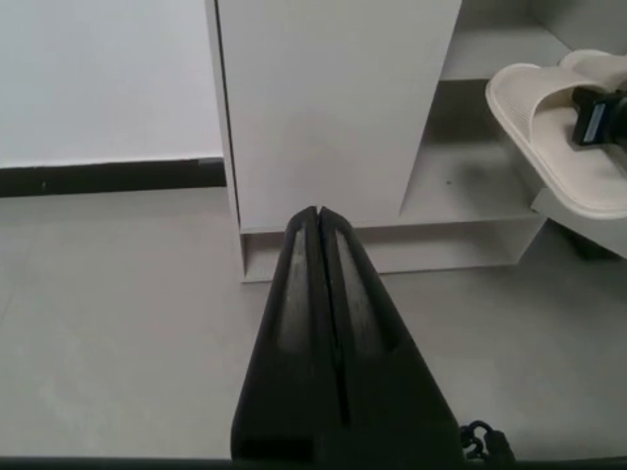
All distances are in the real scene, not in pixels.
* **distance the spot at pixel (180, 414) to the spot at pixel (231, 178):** 13 in.
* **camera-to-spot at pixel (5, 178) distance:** 30 in.
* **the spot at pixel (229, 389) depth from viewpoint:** 24 in.
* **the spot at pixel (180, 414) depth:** 23 in.
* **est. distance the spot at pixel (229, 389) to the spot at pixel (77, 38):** 23 in.
